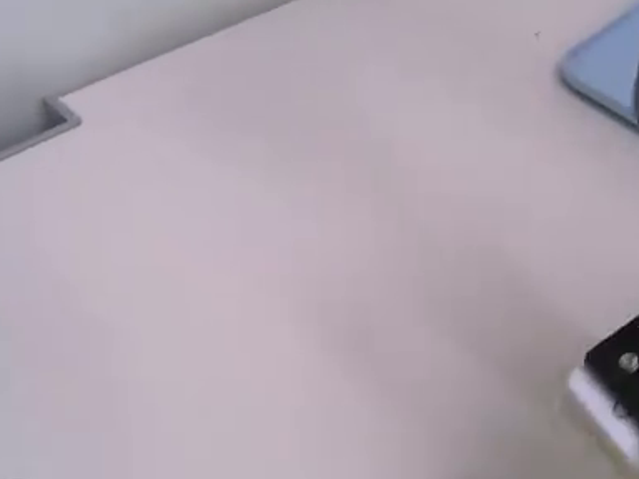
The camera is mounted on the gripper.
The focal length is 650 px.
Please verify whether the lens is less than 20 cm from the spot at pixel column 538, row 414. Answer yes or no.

No.

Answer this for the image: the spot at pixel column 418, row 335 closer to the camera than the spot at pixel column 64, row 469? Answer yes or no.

No.

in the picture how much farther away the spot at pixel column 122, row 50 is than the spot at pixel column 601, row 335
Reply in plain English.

The range offset of the spot at pixel column 122, row 50 beyond the spot at pixel column 601, row 335 is 12.3 cm.

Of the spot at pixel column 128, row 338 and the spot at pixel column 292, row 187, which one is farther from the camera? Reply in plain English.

From the camera's viewpoint, the farther of the spot at pixel column 292, row 187 and the spot at pixel column 128, row 338 is the spot at pixel column 292, row 187.

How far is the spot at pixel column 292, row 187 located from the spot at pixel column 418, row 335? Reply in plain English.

The segment joining the spot at pixel column 292, row 187 and the spot at pixel column 418, row 335 has a length of 12.9 cm.

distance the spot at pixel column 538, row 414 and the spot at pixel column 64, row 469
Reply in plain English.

Between the spot at pixel column 538, row 414 and the spot at pixel column 64, row 469, the distance is 23.2 cm.

